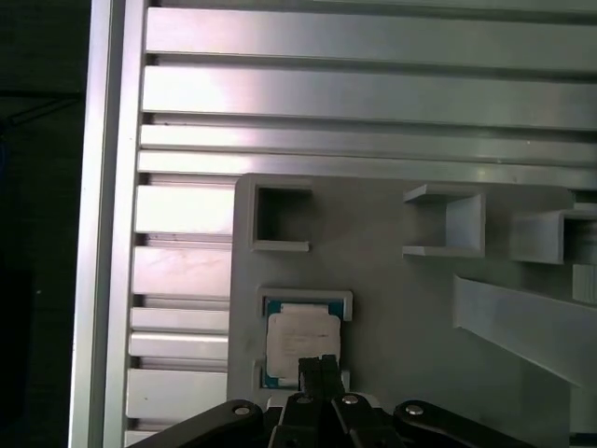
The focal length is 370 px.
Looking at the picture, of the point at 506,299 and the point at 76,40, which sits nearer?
the point at 506,299

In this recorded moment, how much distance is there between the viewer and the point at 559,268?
236mm

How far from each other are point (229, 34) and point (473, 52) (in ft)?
0.538

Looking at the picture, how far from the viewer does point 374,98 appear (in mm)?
244

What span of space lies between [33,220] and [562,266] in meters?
1.292

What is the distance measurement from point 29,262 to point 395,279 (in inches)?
47.85

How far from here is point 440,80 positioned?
0.245m

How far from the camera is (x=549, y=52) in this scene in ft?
0.805

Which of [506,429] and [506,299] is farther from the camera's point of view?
[506,429]

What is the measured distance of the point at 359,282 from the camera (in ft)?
0.767

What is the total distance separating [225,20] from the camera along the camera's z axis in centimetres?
24.6

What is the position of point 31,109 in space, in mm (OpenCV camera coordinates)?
(-728, -324, 1004)

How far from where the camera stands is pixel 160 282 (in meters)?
0.242

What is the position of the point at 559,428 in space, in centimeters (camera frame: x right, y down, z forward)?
(16.7, 12.8, 23.3)

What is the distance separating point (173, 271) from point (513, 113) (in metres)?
0.248

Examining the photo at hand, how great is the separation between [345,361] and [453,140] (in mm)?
160

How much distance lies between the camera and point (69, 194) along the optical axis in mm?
1103

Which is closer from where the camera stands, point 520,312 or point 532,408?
point 520,312

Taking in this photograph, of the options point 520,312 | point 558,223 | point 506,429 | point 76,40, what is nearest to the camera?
point 520,312

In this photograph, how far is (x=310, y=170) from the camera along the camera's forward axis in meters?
0.243

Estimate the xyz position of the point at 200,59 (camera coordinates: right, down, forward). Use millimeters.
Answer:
(-65, -114, 248)

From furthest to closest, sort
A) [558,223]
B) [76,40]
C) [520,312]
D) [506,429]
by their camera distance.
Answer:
[76,40]
[506,429]
[558,223]
[520,312]

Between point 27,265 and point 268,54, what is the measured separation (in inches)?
46.23
